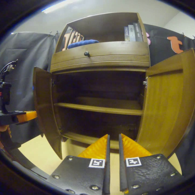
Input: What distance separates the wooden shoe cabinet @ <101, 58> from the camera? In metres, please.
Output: 0.347 m
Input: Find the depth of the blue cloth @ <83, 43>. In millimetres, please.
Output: 392 mm
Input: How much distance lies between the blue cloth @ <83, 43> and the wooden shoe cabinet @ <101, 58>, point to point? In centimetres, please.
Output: 18.1 cm
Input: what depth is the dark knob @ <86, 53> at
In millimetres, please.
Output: 350 mm
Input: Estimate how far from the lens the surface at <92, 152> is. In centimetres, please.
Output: 8.6 cm
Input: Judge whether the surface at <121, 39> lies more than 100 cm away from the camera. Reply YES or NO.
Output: NO
